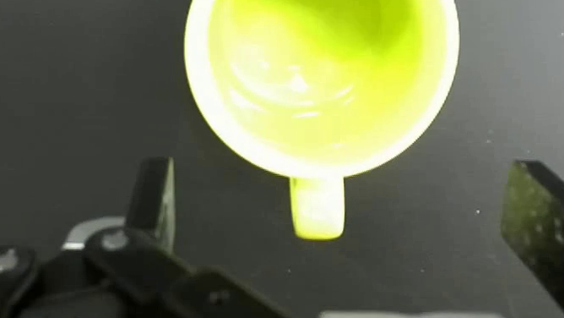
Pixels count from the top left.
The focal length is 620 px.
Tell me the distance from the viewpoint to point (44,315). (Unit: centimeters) Roughly 10.8 centimetres.
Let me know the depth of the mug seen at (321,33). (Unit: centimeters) The mug seen at (321,33) sits about 28.5 centimetres away.
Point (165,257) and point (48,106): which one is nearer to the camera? The closer one is point (165,257).
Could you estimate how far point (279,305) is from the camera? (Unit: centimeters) Roughly 32.6 centimetres.
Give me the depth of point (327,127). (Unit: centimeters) It's roughly 26.9 centimetres from the lens.
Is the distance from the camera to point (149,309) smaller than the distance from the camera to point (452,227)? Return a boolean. True
